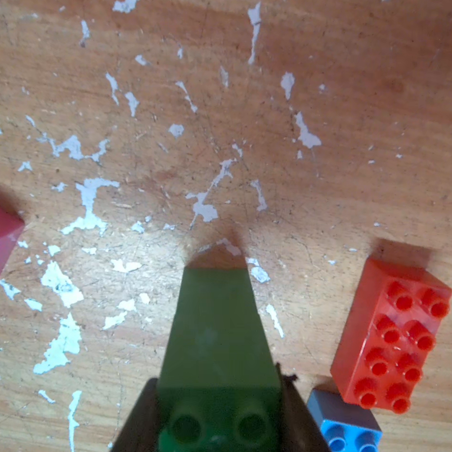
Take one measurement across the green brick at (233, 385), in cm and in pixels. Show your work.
True span: about 3.1 cm
Edges: (157, 385), (280, 385)
Apparent span = 280 - 157 = 123 px
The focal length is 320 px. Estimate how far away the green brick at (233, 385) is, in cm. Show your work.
Depth = focal length * true span / apparent span = 320 * 3.1 / 123 = 8.1 cm
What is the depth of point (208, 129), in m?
0.14
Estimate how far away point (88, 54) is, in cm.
13.2
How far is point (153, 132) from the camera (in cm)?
14.0
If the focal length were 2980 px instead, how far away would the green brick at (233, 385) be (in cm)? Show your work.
Depth = focal length * true span / apparent span = 2980 * 3.1 / 123 = 75.1 cm
